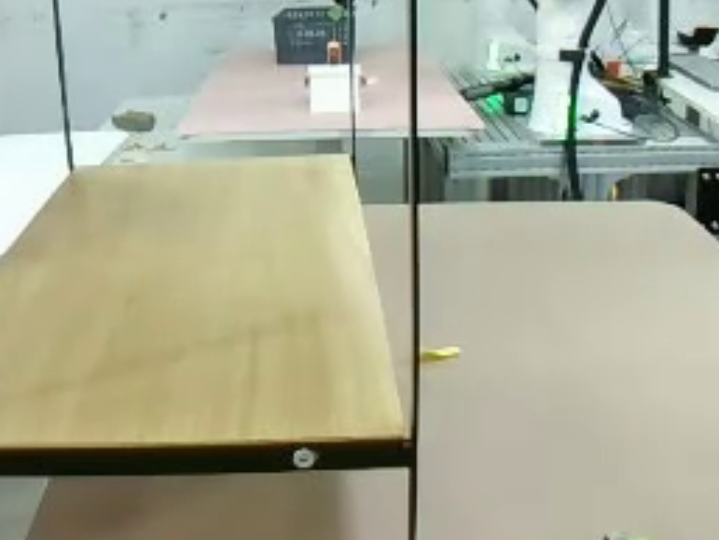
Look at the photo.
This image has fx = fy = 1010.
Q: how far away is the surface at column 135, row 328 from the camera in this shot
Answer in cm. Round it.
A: Approx. 43 centimetres
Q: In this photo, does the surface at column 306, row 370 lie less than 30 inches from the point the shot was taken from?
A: Yep
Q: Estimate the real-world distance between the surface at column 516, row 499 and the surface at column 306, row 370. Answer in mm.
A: Approx. 248 millimetres
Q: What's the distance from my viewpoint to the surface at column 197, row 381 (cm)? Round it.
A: Approx. 38 centimetres
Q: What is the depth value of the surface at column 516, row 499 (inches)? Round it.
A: Approx. 23 inches
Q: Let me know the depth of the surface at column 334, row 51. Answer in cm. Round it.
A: Approx. 266 centimetres
